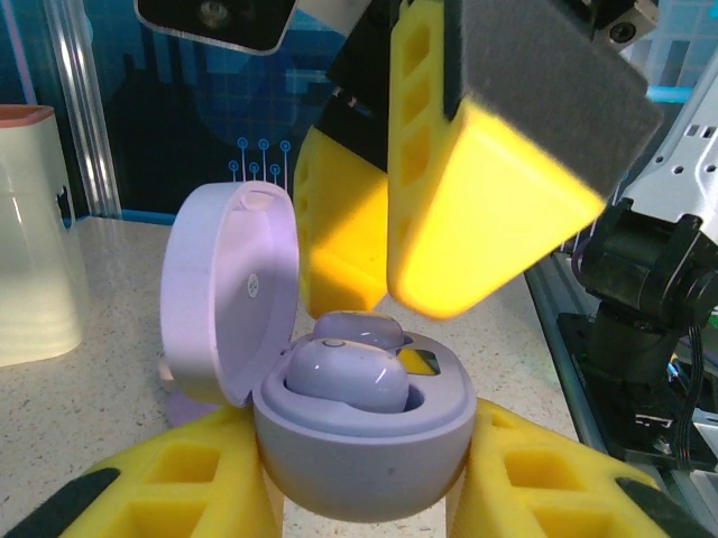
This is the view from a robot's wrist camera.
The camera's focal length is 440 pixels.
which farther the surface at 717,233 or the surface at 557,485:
surface at 717,233
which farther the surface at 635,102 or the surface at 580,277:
surface at 580,277
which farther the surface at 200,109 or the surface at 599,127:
surface at 200,109
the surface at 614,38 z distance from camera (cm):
11
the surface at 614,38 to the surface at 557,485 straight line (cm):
11
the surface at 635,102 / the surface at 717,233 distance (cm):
29
